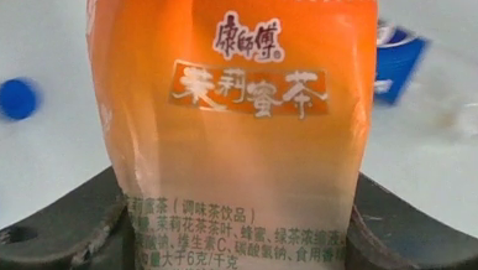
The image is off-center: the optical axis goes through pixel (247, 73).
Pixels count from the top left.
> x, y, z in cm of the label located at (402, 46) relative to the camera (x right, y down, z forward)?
(10.9, -1.9, 37.4)
